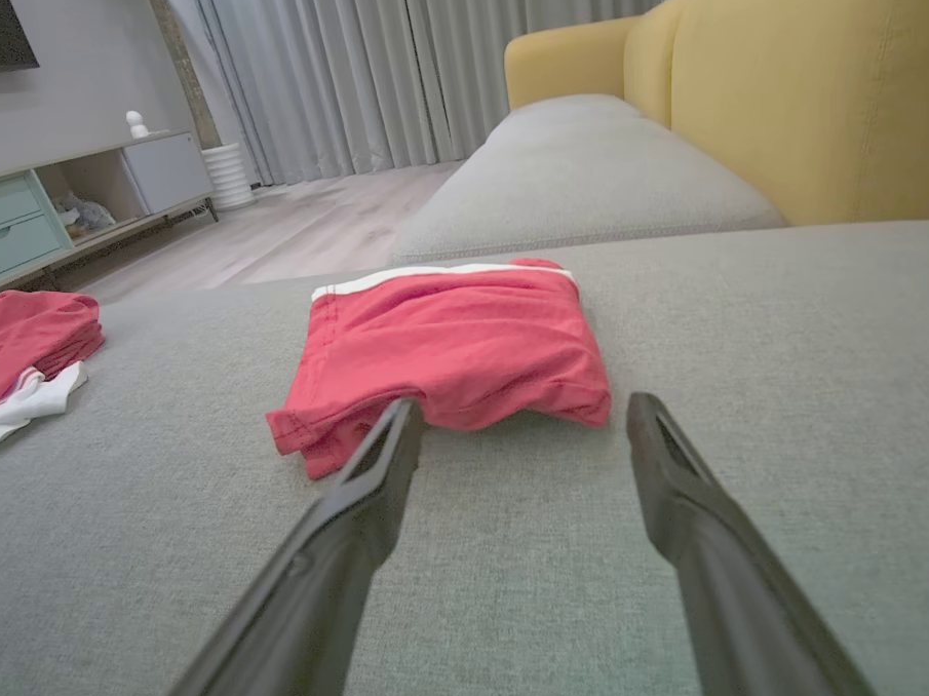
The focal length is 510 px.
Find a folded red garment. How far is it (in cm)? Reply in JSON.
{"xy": [446, 347], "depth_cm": 23.9}
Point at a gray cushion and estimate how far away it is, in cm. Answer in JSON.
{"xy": [885, 423], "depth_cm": 22.1}
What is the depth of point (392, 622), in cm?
18.3
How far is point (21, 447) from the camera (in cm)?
30.4
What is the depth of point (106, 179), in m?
2.384
